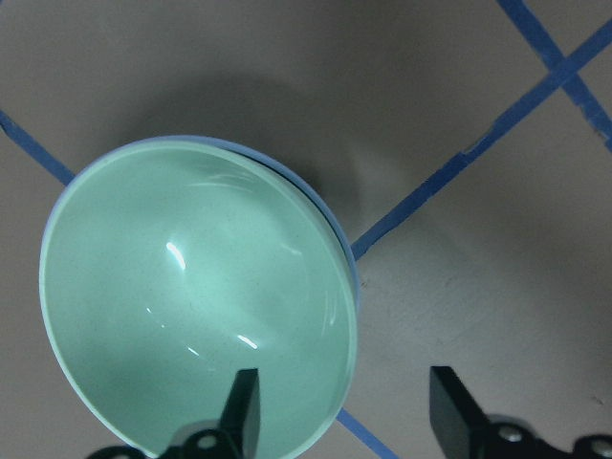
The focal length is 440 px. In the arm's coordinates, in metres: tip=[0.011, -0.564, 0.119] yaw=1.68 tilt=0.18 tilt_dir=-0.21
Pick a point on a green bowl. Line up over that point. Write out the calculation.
Green bowl: at (196, 265)
Going straight down, the gripper lands at: (341, 307)
Offset right in the picture: about -0.086 m
Offset up in the picture: about 0.007 m
Picture right, in the arm's axes = (cos(yaw), sin(yaw)) = (cos(1.68), sin(1.68)) = (-0.109, 0.994)
Picture up, in the arm's axes = (-sin(yaw), cos(yaw)) = (-0.994, -0.109)
Move = offset right * picture right + offset up * picture up = -0.086 * (-0.109, 0.994) + 0.007 * (-0.994, -0.109) = (0.002, -0.086) m
New position = tip + move = (0.011, -0.564) + (0.002, -0.086) = (0.013, -0.650) m
Distance to move = sqrt(0.002^2 + (-0.086)^2) = 0.086 m
Lined up to begin with (within 0.02 m)? 0.086 >= 0.02, so no
